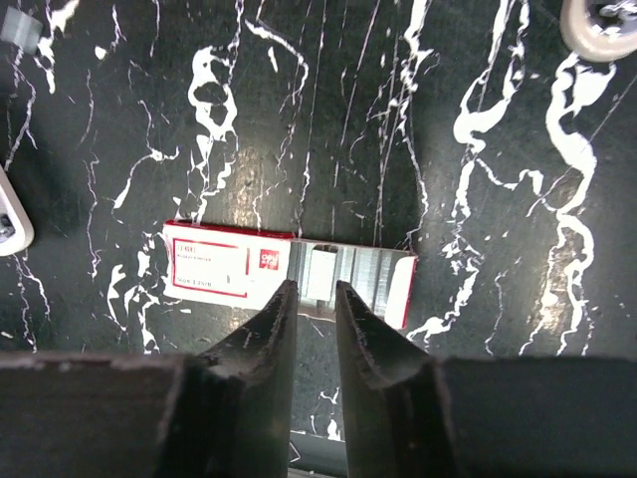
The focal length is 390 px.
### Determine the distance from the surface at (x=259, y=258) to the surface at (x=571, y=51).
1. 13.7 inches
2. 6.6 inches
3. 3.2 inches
2

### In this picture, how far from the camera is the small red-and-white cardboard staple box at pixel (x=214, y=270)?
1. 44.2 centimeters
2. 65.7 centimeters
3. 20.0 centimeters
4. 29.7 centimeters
3

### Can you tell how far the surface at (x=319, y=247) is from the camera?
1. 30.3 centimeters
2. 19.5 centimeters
2

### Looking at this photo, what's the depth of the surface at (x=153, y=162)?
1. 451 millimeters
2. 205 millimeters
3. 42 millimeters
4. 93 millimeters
2

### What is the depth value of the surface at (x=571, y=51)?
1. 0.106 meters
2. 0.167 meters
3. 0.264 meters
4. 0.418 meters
2

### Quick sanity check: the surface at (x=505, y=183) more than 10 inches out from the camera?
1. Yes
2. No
2

